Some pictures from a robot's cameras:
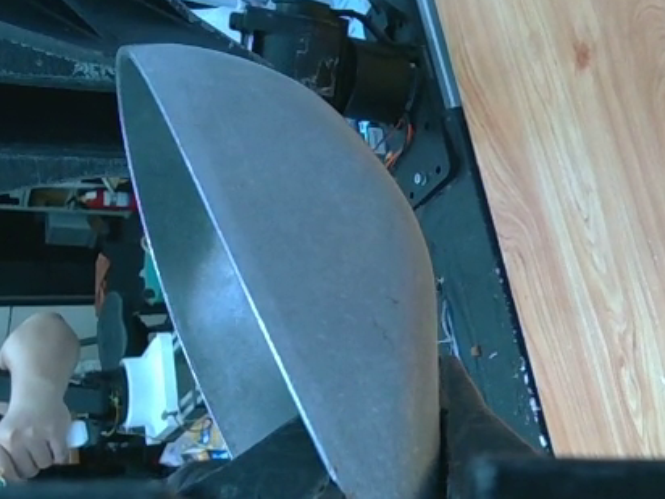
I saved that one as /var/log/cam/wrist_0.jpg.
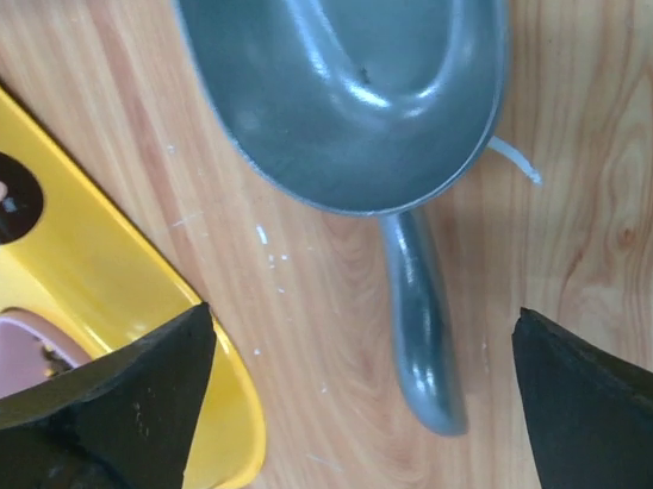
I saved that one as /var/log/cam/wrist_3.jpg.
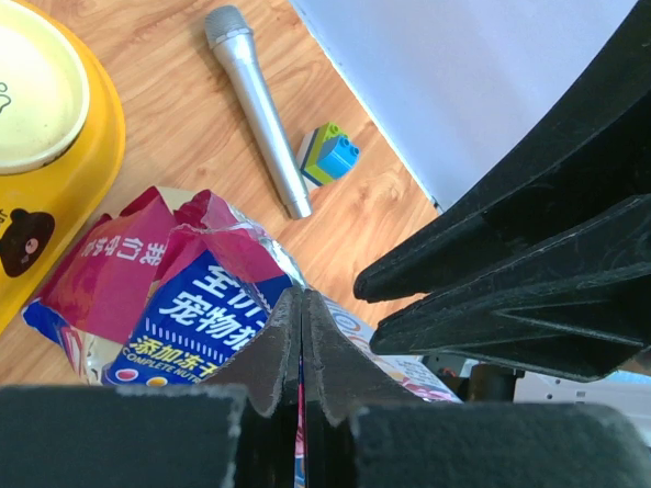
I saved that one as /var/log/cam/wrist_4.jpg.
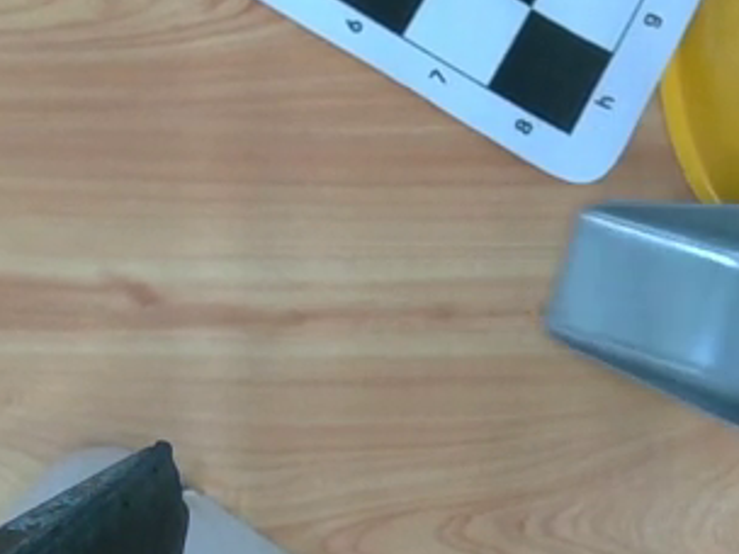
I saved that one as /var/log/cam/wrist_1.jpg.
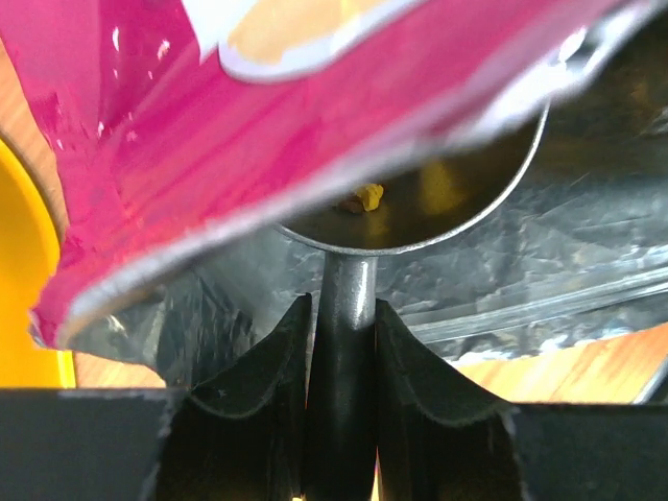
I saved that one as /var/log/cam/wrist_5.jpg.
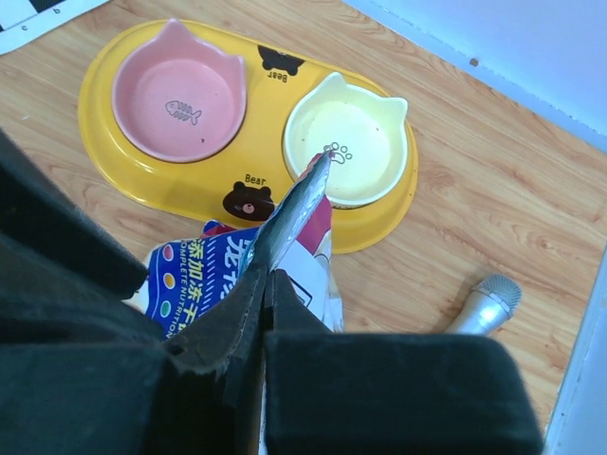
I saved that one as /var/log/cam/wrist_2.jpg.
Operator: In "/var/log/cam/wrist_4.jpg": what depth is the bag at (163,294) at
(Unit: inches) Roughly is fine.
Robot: 9
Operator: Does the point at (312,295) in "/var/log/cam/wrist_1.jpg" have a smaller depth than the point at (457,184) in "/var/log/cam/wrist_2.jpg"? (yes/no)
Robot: Yes
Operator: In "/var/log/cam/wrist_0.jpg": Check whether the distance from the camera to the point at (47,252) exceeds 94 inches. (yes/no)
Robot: Yes
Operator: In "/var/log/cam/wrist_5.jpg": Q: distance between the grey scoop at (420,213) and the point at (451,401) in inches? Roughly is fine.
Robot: 3
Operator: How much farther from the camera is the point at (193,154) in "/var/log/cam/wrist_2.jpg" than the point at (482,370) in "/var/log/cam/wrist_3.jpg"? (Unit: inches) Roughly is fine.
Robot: 8
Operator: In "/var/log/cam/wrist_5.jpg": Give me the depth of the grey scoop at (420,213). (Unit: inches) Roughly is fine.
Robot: 5
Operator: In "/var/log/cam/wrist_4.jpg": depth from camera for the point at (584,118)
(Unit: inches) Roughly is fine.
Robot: 5
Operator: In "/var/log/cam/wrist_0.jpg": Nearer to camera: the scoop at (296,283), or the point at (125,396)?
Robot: scoop at (296,283)
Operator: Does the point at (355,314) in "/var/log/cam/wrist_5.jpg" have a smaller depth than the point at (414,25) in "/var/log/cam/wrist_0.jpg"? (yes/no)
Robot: Yes
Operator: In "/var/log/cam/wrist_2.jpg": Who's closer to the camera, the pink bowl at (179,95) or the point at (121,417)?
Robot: point at (121,417)
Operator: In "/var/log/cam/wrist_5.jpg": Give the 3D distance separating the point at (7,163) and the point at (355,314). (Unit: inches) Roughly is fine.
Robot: 7
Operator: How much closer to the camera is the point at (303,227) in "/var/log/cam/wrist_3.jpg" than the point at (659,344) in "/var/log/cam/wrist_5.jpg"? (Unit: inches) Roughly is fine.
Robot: 6
